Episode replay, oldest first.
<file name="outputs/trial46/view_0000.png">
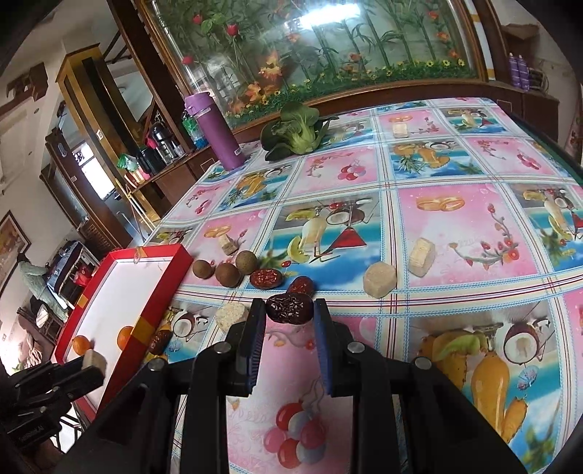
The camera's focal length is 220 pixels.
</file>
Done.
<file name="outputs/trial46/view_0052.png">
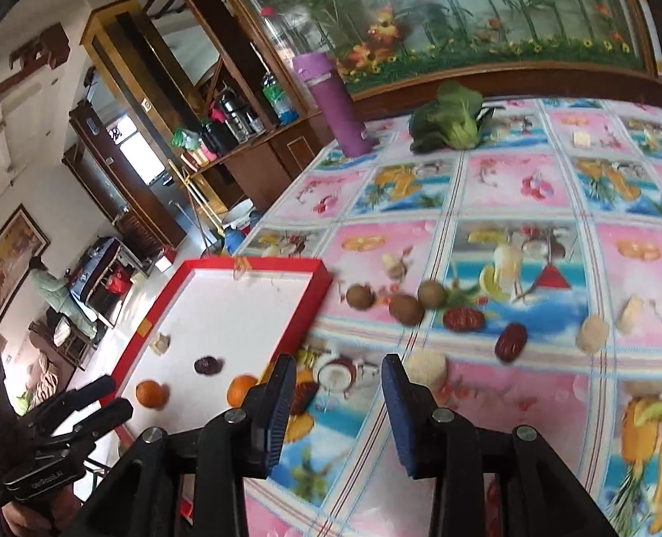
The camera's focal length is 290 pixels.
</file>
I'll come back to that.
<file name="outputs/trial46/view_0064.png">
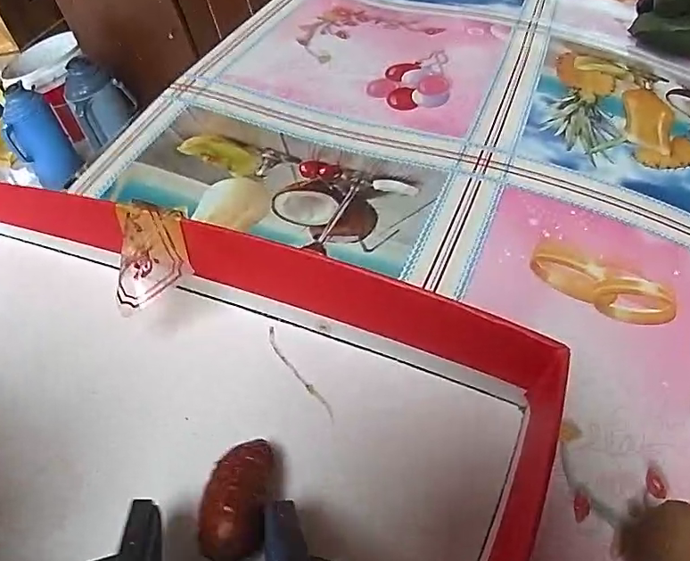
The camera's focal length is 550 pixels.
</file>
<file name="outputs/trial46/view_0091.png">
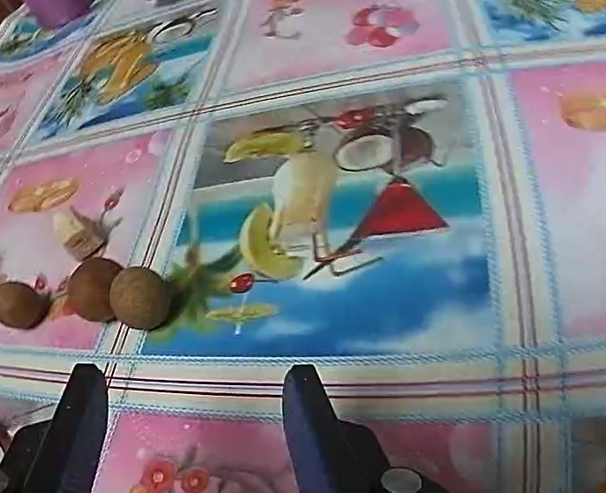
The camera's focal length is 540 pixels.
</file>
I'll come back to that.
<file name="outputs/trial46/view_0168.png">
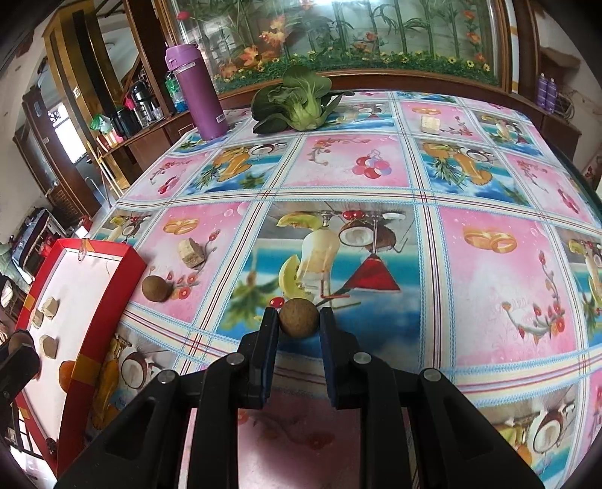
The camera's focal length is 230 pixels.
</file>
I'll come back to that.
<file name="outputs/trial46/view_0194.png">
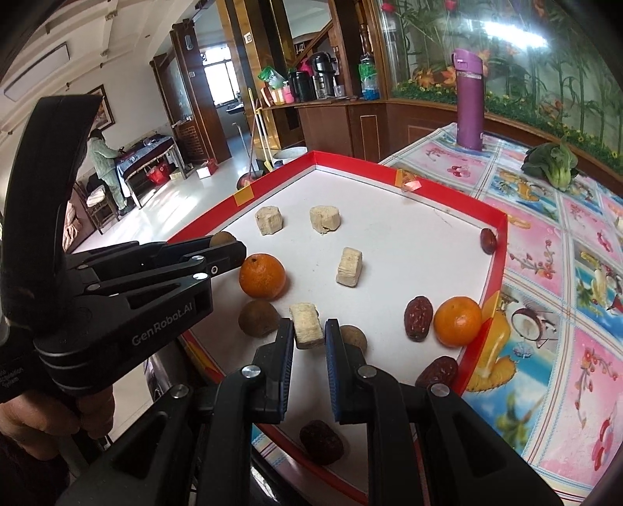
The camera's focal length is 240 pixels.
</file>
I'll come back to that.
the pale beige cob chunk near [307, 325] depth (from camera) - 11.8 cm.
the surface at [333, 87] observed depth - 136.4 cm.
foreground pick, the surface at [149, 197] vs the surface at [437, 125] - The surface at [437, 125].
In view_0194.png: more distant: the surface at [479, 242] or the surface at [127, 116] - The surface at [127, 116].
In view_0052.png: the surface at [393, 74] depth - 106.7 cm.
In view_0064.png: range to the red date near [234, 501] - 11.5 cm.
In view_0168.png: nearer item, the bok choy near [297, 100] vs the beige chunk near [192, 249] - The beige chunk.
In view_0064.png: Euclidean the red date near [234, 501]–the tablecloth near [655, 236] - 17.4 cm.
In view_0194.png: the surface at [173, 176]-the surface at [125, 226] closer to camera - The surface at [125, 226].
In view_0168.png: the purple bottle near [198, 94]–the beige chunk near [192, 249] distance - 35.9 cm.
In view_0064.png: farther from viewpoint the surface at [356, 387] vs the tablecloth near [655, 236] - The tablecloth near [655, 236].
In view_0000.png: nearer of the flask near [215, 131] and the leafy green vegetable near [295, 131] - The leafy green vegetable.
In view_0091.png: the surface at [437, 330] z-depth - 16.5 cm.
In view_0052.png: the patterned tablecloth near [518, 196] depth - 25.2 cm.
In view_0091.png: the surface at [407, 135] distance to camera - 22.0 cm.
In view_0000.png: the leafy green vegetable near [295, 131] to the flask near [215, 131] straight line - 22.1 cm.
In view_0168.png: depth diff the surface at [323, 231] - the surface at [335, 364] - 9.7 cm.
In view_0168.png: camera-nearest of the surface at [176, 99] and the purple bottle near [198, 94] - The purple bottle near [198, 94].
